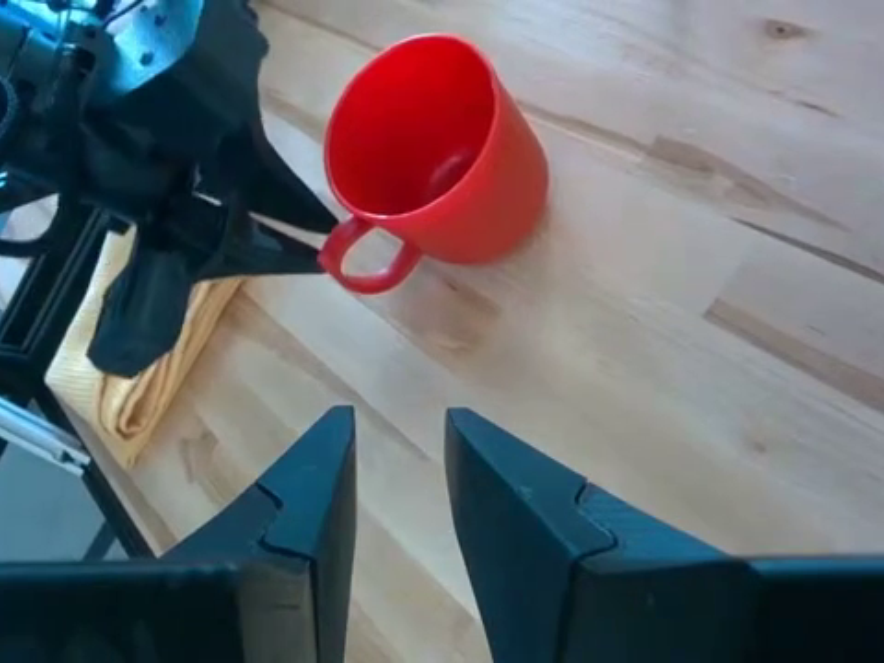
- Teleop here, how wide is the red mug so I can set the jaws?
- 0.091 m
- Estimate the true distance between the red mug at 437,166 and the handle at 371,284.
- 0.075 m
